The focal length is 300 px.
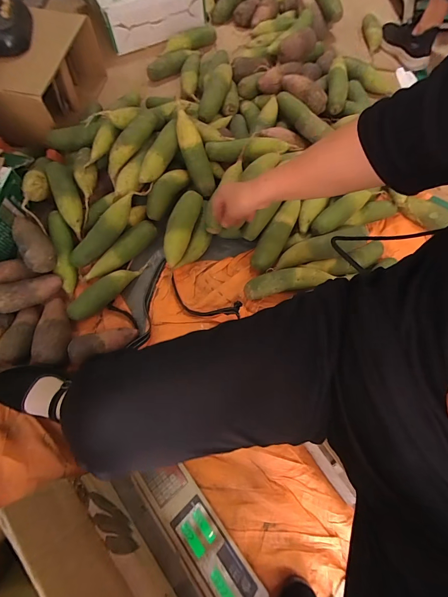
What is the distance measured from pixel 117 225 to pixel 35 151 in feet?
1.537

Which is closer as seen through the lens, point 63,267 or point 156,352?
point 156,352

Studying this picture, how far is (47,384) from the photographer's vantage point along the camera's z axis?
0.583 metres

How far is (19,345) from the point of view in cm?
65.6

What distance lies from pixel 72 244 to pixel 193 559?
0.720 metres

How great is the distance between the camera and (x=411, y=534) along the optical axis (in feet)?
0.938

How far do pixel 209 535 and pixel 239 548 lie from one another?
2.64 inches

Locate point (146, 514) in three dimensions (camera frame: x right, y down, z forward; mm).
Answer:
(-127, 353, 496)

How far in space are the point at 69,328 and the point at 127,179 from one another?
1.261 feet

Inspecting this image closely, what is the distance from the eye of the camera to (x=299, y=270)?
730mm

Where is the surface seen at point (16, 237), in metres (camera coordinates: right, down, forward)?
(-0.461, -0.135, 0.676)

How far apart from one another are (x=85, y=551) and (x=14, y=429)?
437 mm

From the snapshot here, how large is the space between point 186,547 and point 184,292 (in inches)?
19.83

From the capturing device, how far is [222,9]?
1162 millimetres

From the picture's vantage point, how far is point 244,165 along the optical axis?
809 mm

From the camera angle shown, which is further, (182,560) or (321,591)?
(321,591)

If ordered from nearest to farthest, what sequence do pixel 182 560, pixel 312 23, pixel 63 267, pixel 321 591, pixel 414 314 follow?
pixel 414 314, pixel 182 560, pixel 321 591, pixel 63 267, pixel 312 23

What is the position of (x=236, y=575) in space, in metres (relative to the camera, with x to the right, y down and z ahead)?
(0.022, 0.474, 0.520)

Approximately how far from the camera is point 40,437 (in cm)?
61.9

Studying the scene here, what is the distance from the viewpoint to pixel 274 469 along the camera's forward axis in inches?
23.65

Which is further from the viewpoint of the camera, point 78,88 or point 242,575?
point 78,88

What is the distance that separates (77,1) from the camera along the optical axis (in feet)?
3.956

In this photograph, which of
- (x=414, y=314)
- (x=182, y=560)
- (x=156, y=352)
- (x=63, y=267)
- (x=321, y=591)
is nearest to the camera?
(x=414, y=314)
